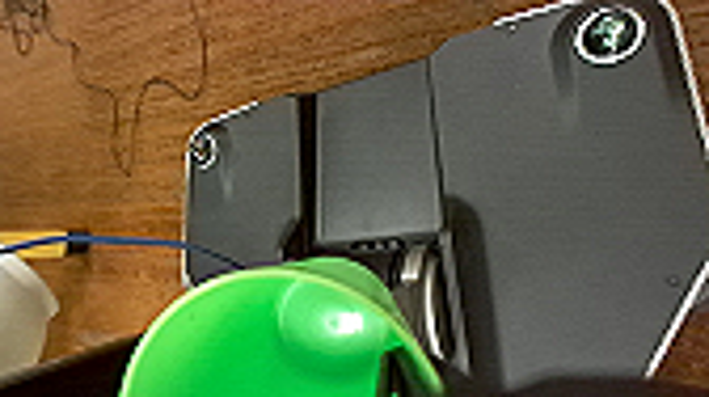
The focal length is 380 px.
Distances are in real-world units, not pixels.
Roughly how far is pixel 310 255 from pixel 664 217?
0.386 meters

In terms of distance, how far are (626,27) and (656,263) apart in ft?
0.706

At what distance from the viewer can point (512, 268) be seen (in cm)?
37.1

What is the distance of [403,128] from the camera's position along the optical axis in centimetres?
50.3

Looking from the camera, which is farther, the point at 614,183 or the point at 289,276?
the point at 614,183

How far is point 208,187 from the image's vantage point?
607mm

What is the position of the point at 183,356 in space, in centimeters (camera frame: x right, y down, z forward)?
(-5.7, 5.3, 12.8)

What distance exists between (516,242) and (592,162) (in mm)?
103

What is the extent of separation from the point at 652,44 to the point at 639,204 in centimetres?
14.6

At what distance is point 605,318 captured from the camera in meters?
0.339

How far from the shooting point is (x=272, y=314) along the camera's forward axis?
16.1cm

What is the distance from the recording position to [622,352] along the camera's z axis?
0.329m

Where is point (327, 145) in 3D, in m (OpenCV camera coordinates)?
(-0.039, -0.077, 0.559)

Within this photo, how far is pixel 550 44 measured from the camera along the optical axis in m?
0.387

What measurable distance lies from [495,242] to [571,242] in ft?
0.220

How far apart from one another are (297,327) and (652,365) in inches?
12.73

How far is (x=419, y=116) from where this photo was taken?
491 millimetres

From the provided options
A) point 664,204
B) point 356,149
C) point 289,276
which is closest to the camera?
point 289,276

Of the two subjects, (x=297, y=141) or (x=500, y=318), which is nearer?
(x=500, y=318)

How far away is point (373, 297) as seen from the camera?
0.410 feet

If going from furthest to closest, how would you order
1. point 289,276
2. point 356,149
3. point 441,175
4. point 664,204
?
point 356,149, point 441,175, point 664,204, point 289,276

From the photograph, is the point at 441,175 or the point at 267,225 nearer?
the point at 441,175

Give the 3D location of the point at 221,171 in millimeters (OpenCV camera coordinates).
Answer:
(-207, -43, 598)
